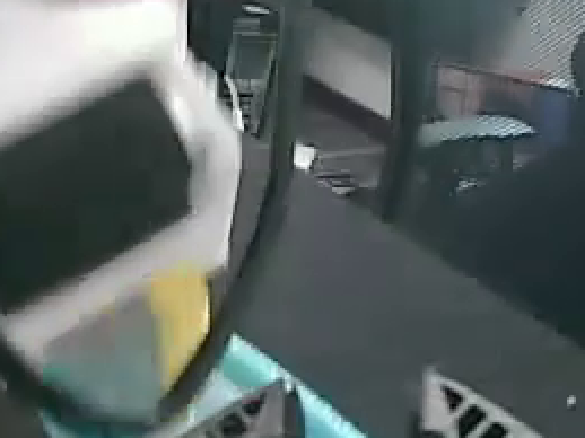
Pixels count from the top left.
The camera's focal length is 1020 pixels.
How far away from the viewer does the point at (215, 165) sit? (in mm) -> 142
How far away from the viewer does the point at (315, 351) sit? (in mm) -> 460
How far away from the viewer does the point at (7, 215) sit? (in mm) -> 126
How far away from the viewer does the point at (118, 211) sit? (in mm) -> 135
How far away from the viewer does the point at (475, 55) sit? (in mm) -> 741
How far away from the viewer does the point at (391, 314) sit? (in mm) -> 497
